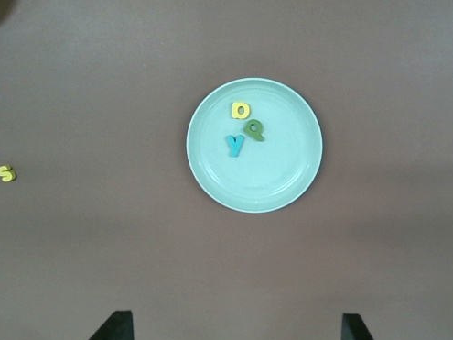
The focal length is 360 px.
Operator: Looking down the gripper's axis, how far ahead of the tips is the blue plate near (248, 174) (centimeters)?
Robot: 39.6 centimeters more.
Operator: Would the tool's pointing direction hit within 2.1 centimeters of the blue plate near (248, 174)? (yes/no)
Robot: no
